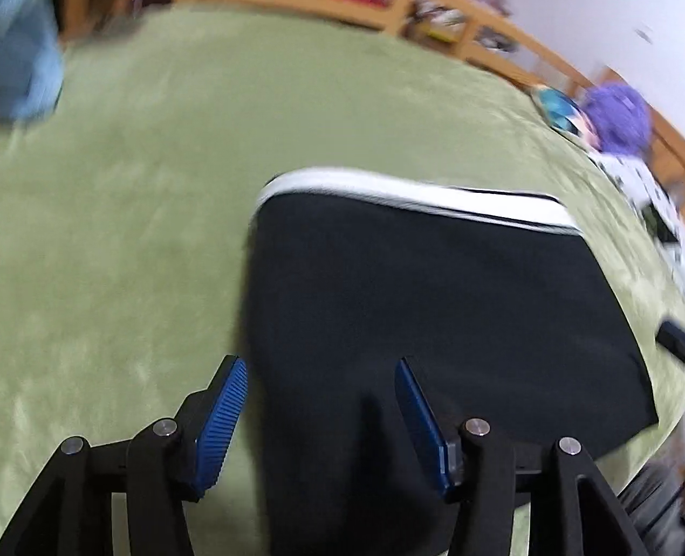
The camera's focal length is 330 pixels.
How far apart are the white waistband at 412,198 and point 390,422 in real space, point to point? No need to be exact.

6 inches

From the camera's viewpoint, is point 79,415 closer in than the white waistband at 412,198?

yes

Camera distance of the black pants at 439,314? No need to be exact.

8 inches

